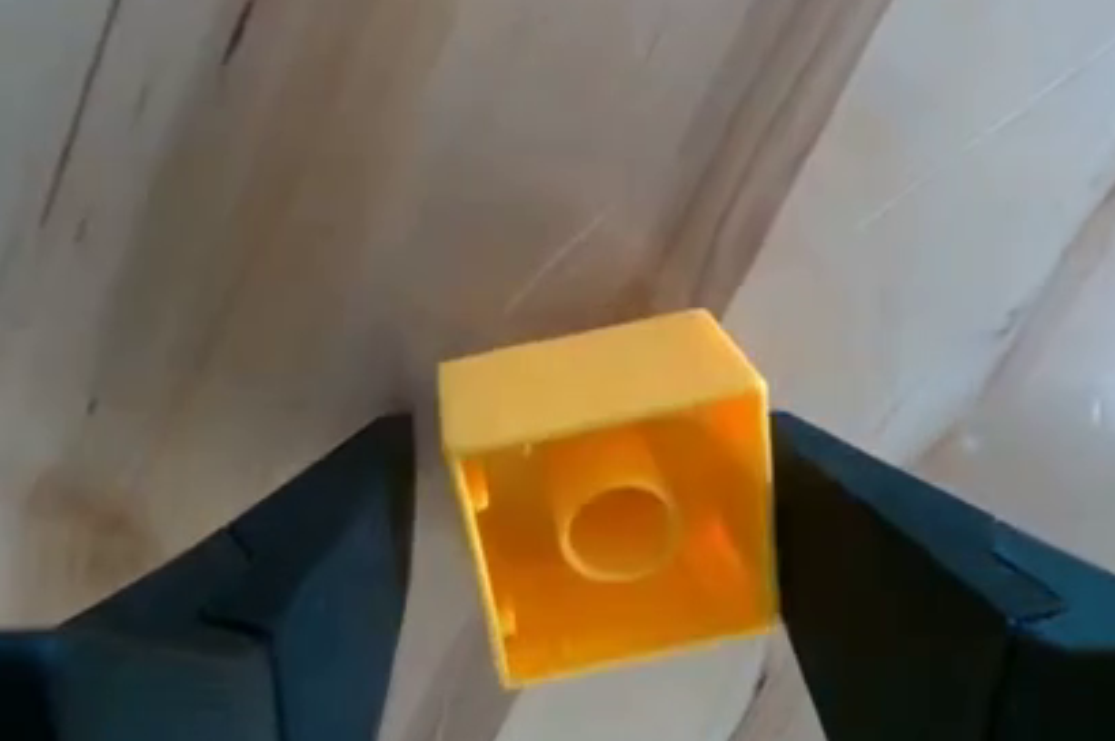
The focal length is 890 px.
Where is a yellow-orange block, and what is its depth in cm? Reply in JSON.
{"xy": [598, 420], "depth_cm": 8.6}
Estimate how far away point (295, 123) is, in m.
0.093
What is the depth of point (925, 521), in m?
0.074
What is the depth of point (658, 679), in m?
0.128
